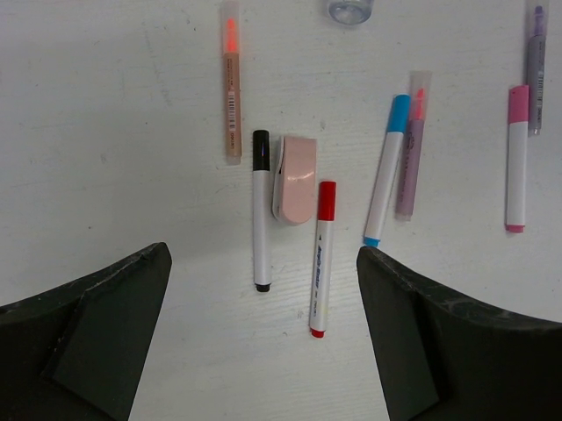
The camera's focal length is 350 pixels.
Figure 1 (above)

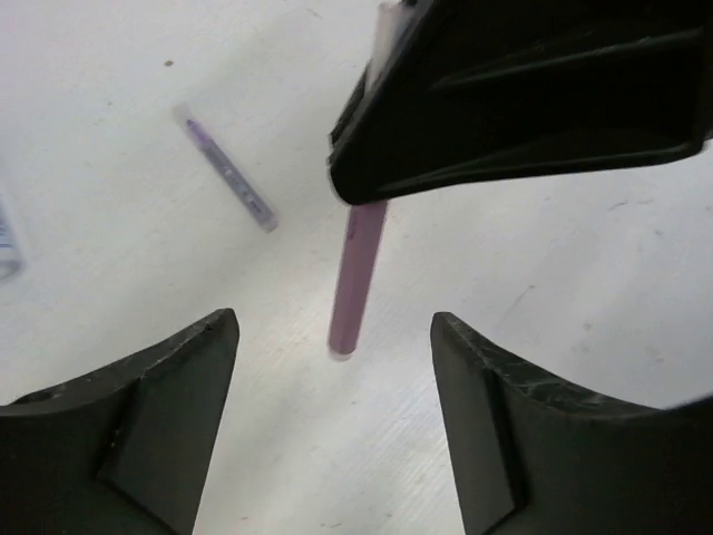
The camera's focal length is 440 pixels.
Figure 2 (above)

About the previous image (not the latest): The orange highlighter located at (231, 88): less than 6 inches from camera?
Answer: Nope.
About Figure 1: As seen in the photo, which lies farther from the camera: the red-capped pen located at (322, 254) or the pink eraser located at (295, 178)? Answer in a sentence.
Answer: The red-capped pen is further away.
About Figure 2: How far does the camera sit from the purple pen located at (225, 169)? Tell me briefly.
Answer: Roughly 12.5 inches from the viewpoint.
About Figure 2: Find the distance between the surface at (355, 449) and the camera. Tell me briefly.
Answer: Maybe 11.1 inches.
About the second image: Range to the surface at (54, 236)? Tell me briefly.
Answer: Around 12.0 inches.
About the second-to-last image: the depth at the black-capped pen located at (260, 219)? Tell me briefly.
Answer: 10.4 inches, roughly.
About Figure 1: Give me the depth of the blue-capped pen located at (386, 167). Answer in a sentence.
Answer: It's about 10.7 inches away.
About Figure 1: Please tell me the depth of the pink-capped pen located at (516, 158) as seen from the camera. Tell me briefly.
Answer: Maybe 11.3 inches.
